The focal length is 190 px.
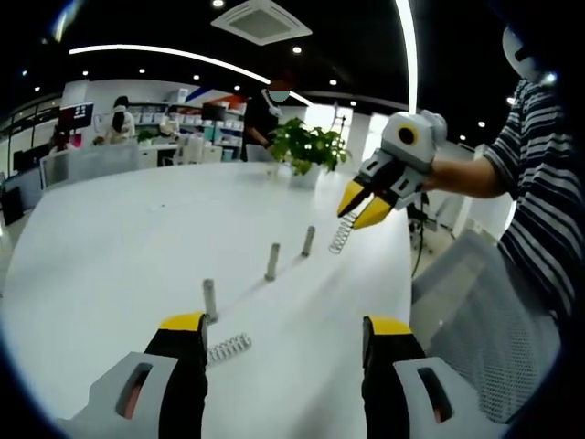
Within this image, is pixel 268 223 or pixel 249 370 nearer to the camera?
pixel 249 370

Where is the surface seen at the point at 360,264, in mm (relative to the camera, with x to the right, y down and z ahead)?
(141, 75, 360)

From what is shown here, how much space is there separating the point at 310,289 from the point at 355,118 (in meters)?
5.28

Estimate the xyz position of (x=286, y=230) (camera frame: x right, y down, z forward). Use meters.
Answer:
(-0.006, 0.010, 0.441)

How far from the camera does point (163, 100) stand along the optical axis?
10.593 feet

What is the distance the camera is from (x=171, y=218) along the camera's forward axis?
38.8 cm

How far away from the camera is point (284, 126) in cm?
85.7

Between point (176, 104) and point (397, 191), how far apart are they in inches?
209.83

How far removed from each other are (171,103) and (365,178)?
5260 millimetres

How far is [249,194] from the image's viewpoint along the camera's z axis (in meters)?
0.66

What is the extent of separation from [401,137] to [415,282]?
299 mm

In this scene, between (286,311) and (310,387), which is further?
(286,311)

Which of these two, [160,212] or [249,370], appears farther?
[160,212]

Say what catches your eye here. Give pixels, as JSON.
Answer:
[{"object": "thin coiled wire spring", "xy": [229, 346]}]

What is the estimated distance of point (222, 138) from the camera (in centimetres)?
450.4

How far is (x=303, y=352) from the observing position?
0.575 ft

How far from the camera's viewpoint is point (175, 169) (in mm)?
869

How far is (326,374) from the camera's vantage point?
151mm
